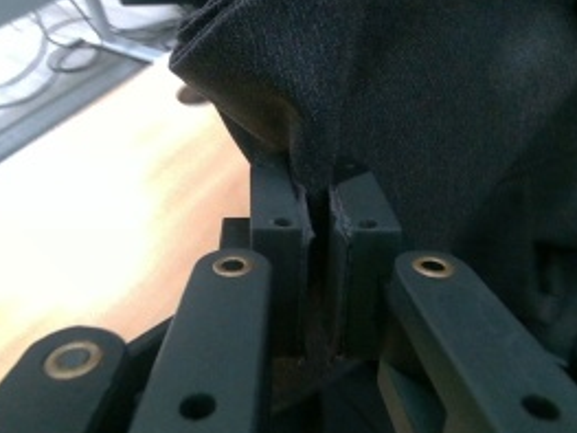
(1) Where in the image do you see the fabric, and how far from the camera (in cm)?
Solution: (x=422, y=80), 13.5 cm
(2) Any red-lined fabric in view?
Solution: no
